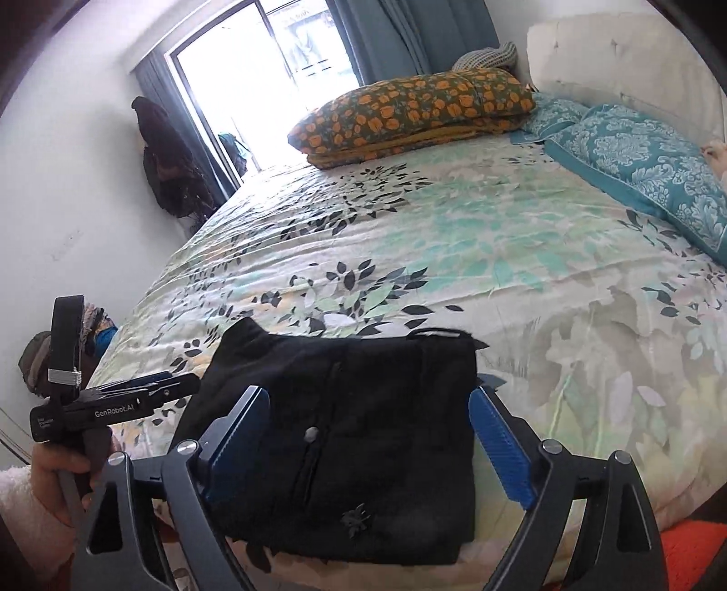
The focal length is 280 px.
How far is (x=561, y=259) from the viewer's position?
0.312 m

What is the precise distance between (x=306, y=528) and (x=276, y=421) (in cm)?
9.2

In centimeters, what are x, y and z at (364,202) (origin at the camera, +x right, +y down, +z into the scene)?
(-0.8, -28.4, 68.0)

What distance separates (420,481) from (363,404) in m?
0.070

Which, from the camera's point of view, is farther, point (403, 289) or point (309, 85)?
point (309, 85)

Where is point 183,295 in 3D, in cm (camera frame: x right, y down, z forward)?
(-49.6, -4.7, 63.6)

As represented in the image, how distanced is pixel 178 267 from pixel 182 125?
2.197 metres

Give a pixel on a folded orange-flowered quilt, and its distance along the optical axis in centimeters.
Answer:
[409, 114], 80.6 centimeters

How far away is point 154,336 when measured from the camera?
54.0 cm

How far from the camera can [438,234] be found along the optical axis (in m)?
0.459

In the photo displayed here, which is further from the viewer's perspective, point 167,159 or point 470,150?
point 167,159

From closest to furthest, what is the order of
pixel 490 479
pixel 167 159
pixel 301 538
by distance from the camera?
pixel 301 538 < pixel 490 479 < pixel 167 159

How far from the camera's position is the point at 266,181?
1.318 m

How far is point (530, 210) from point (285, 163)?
5.302 feet

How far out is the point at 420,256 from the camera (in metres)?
0.425

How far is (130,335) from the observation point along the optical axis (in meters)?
0.614

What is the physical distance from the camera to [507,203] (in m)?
0.463

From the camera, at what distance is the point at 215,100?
2204 millimetres

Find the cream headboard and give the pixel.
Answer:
[627, 64]
